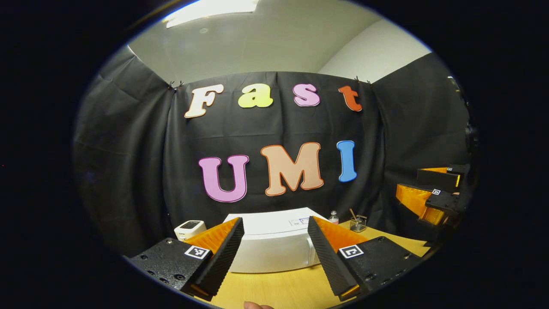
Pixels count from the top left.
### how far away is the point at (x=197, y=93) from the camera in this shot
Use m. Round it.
0.80 meters

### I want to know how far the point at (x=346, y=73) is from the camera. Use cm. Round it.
144 centimeters

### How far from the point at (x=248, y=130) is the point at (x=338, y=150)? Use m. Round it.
0.55 meters

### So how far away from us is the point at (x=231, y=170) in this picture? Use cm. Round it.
72 centimeters

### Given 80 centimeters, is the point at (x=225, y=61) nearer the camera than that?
no

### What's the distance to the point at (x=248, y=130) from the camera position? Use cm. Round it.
76 centimeters

